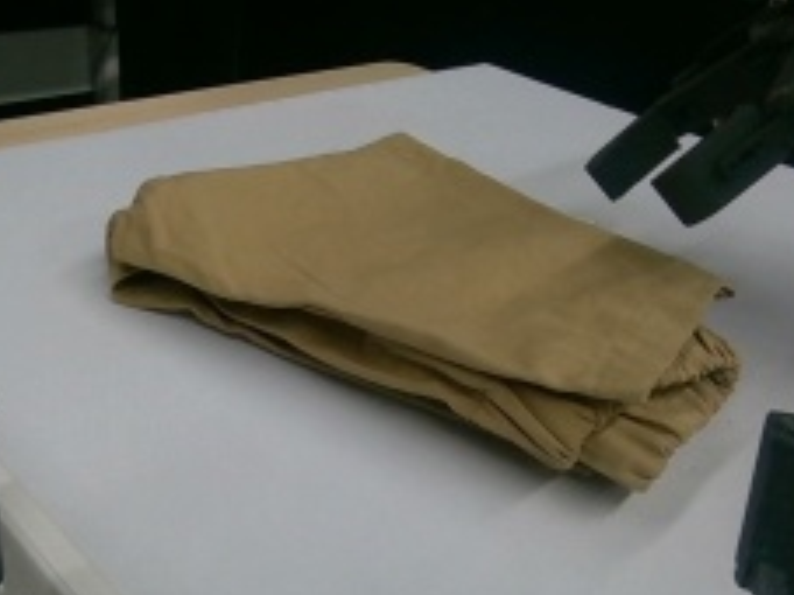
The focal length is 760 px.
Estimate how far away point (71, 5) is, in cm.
188.4
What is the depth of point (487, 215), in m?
0.359
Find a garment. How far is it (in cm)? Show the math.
Pixel: (435, 295)
Opposite edges: (155, 178), (727, 397)
Apparent size = √((727 − 155)² + (397 − 178)²) = 612 px
Real size ≈ 24.0 cm
Depth = focal length × real size / apparent size = 760 × 24.0 / 612 = 29.8 cm
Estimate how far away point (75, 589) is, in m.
0.104
